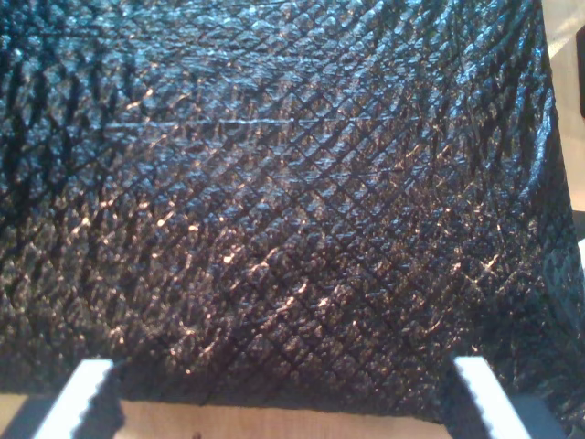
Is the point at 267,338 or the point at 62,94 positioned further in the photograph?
the point at 62,94

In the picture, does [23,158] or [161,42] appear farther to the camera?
[161,42]

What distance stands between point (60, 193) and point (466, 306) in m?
0.152

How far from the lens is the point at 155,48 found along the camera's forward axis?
22.9 centimetres

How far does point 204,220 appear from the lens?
20.2 centimetres

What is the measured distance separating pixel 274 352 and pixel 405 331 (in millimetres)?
48

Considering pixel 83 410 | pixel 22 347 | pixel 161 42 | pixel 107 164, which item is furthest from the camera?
pixel 161 42

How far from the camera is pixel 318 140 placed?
223 millimetres

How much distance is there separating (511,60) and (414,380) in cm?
16.1

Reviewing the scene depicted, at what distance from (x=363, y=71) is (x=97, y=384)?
0.174 meters

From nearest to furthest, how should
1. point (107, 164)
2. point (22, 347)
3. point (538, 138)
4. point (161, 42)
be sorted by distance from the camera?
point (22, 347) < point (107, 164) < point (161, 42) < point (538, 138)

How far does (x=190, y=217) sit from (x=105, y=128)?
0.048 meters

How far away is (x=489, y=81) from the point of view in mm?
256

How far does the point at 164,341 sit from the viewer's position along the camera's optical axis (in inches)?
7.40

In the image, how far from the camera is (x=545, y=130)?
257 millimetres

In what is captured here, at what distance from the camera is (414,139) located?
231 millimetres

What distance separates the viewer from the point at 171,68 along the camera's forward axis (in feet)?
0.740

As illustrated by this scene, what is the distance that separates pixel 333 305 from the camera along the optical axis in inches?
7.85

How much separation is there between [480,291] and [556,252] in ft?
0.138

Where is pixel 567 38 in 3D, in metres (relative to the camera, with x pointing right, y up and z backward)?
(0.188, 0.127, -0.385)

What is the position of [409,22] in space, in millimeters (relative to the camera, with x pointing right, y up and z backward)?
(53, 93, -259)

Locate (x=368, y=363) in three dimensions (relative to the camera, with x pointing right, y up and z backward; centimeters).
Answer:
(2.7, -4.9, -19.7)

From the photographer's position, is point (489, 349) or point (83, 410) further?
point (489, 349)
